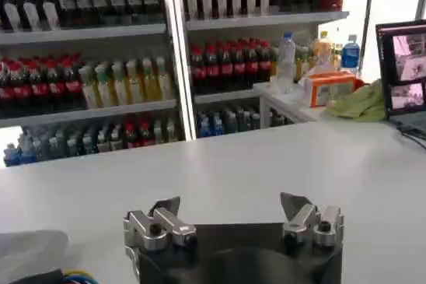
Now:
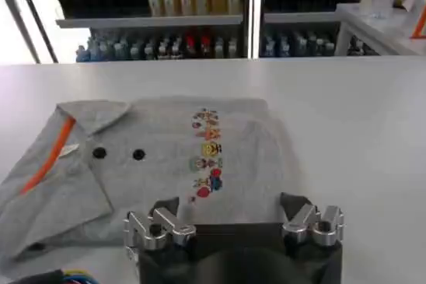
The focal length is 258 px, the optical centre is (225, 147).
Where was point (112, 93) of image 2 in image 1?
[47, 194]
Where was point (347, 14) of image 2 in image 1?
[262, 91]
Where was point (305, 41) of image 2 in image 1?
[234, 115]
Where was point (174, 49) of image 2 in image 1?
[113, 136]
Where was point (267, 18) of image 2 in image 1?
[197, 100]
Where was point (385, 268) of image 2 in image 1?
out of view
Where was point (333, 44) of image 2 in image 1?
[258, 115]
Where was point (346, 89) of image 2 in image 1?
[265, 158]
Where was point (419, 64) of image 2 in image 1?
[318, 128]
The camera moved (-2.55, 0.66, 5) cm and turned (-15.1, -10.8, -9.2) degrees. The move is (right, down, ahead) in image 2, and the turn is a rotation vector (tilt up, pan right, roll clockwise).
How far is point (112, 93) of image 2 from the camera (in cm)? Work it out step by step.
In image 1: (47, 194)
Lens distortion: small
With the camera's turn undone = (47, 194) rotated by (15.1, 10.8, 9.2) degrees = (112, 102)
Disparity in y = 102 − 93 = 9 px, too small to triangulate
Depth ≈ 44.8 cm
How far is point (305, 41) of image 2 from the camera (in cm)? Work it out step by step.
In image 1: (234, 115)
Lens distortion: small
With the camera's turn undone = (234, 115) rotated by (15.1, 10.8, 9.2) degrees = (298, 46)
Disparity in x = 298 − 305 = -7 px, too small to triangulate
Depth ≈ 124.0 cm
